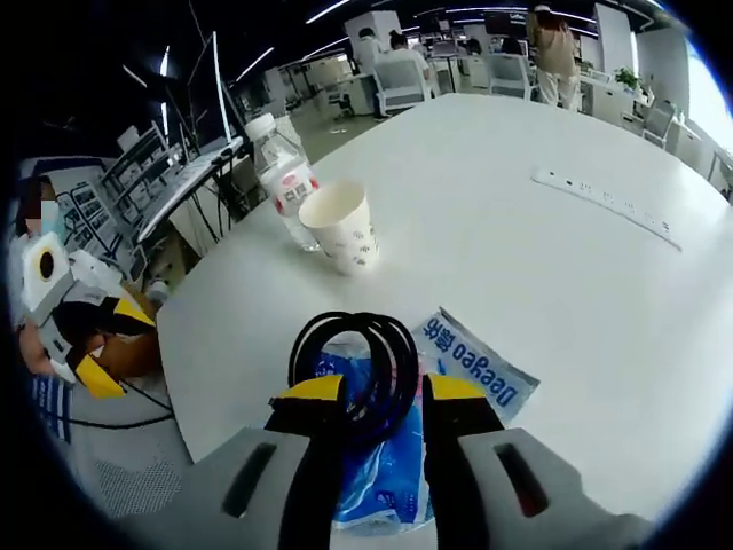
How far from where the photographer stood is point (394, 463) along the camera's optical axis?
117mm

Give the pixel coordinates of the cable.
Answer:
(354, 350)

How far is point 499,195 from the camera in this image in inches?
11.16

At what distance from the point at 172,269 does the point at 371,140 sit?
2.95 meters

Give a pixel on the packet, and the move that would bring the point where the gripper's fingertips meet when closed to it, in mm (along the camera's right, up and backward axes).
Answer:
(479, 364), offset (58, -11, -17)

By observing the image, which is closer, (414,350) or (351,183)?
(414,350)

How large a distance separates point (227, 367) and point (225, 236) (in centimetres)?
30.3

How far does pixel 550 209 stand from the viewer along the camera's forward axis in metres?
0.24

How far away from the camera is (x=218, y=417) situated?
0.577 feet

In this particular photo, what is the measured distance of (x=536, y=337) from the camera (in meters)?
0.16

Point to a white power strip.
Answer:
[607,205]

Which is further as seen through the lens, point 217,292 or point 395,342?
point 217,292

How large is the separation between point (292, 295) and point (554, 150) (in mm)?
512

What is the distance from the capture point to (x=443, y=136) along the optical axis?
451mm

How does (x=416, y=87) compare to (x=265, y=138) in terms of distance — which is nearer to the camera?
(x=265, y=138)

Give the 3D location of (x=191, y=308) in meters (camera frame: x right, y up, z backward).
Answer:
(-0.301, -0.068, -0.302)

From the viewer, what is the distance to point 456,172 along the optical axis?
341 mm

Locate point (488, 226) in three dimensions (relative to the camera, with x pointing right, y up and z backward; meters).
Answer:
(0.127, 0.047, -0.254)

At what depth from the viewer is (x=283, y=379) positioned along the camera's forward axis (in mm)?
195

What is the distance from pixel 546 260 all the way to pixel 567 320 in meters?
0.07

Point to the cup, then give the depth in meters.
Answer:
(341, 226), 0.196 meters
